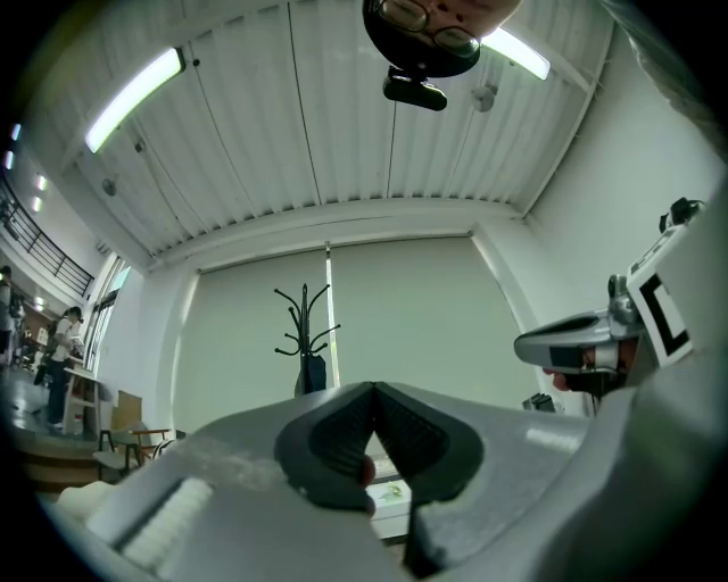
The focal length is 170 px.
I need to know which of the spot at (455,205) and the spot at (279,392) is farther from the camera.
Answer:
spot at (455,205)
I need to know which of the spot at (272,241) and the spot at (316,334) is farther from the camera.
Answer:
spot at (272,241)
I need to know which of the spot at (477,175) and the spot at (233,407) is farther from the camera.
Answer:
spot at (477,175)
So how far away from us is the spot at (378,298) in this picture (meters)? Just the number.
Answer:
1.46
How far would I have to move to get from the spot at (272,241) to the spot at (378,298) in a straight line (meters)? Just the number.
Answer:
1.26
